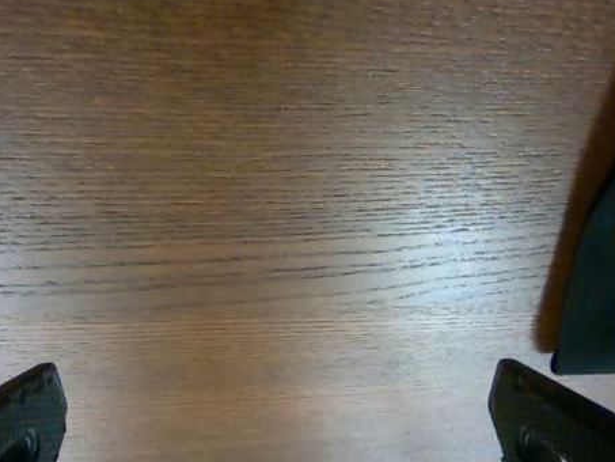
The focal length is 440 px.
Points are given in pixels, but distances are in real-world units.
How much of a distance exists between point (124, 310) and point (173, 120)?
0.077 meters

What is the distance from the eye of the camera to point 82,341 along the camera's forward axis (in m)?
0.165

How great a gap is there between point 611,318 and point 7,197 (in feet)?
0.771

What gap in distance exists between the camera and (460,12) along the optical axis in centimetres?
11.9

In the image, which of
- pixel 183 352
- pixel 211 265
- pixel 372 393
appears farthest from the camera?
pixel 372 393

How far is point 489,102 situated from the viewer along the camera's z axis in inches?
5.37

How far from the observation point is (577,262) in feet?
0.581

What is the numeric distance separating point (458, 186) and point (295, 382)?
0.113m

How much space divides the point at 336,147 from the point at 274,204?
2.7 cm

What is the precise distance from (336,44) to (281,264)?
3.01 inches

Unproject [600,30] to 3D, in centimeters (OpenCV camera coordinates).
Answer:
(8.3, -5.7, 12.9)

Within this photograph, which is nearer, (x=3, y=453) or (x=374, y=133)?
(x=3, y=453)

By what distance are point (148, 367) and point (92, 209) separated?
3.11 inches

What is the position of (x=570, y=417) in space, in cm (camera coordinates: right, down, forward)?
(4.2, 3.0, 7.3)

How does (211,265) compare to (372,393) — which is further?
(372,393)

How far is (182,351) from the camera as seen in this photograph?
17.7 centimetres

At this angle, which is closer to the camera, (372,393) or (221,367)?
(221,367)

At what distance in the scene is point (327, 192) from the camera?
145 mm

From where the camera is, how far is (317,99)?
126 mm

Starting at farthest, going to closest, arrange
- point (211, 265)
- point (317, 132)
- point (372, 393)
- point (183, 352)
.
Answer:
1. point (372, 393)
2. point (183, 352)
3. point (211, 265)
4. point (317, 132)

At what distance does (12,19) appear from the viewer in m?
0.100

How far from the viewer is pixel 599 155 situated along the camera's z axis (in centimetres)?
15.5

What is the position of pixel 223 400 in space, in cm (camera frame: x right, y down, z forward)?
(-3.9, 7.8, 20.1)
